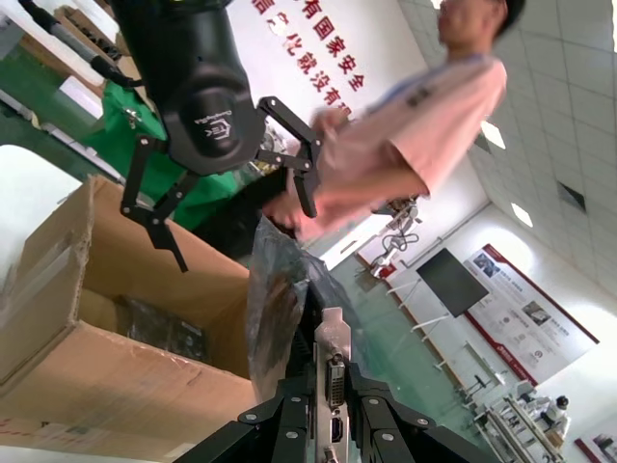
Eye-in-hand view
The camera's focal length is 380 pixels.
> Locate a card and estimate the distance from the camera (centimetres).
(332, 371), 15 centimeters
> So how far is pixel (579, 353) from pixel (392, 33) in centimetres? Round it.
582 centimeters
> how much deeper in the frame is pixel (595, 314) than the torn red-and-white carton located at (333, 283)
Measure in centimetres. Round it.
There isn't a torn red-and-white carton in this view.
